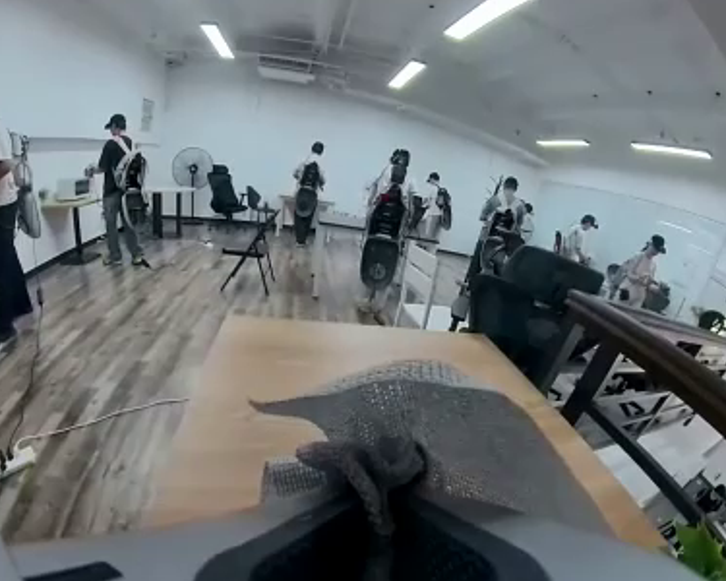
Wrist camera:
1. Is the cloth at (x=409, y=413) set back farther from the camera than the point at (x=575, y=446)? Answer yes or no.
no
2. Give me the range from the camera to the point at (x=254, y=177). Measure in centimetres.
516.3 centimetres
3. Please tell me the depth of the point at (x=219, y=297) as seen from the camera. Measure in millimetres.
2605 millimetres
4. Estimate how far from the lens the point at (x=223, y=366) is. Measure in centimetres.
56.5 centimetres
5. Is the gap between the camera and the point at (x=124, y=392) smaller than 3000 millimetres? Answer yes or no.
yes
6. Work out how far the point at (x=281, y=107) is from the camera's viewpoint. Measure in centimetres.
489.5 centimetres
